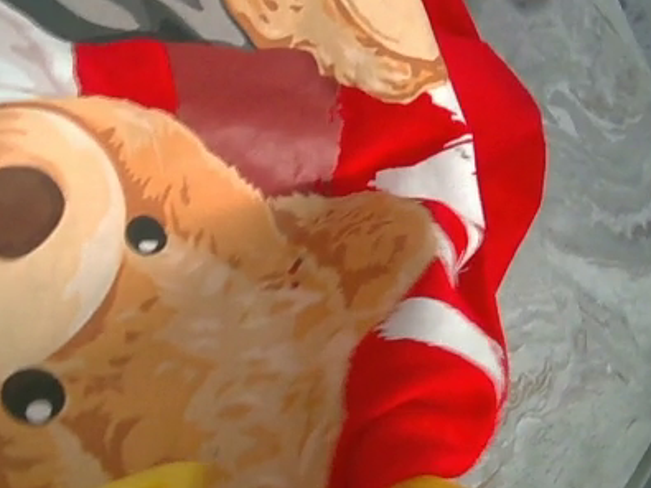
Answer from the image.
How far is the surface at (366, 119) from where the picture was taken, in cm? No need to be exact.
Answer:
Its depth is about 15 cm.
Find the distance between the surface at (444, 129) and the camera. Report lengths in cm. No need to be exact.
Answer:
Estimated at 15 cm.
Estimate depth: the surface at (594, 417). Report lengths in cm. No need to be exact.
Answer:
Approximately 36 cm.
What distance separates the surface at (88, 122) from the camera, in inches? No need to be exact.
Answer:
Maybe 5 in.
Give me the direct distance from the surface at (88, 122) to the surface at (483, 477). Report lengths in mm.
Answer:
~233 mm
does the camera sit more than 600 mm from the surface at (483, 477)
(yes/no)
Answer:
no
